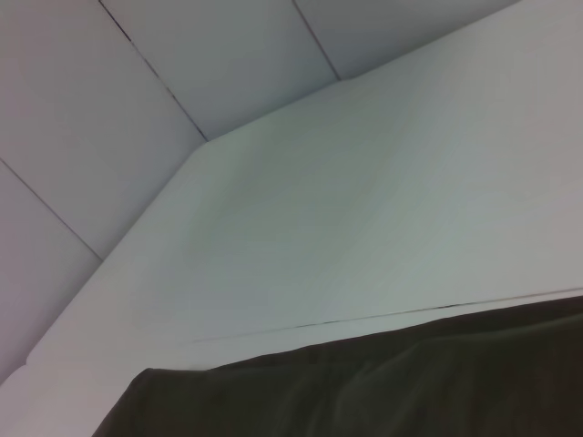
Query: Find the distance between pixel (161,30) and the camera. Measure in mm. Roughly is fine. Digits only.
Result: 1088
Query: Can you measure pixel (344,121) to pixel (67,277) (mm)? Roughly is fine. Digits only.
Result: 554
Query: How far apart are the spot @ (383,387) and pixel (161,30) in real space, point to point (mm)? Roughly is fine. Digits only.
Result: 914
Query: Say whether the spot @ (383,387) is located less than 500 mm from the camera that shot this.
Result: Yep
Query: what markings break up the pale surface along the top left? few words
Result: thin dark straight seam lines
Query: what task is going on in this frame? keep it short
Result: unclear, no manipulation visible
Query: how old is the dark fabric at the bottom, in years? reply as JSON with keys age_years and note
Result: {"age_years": null, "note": "can't tell age from a photo"}
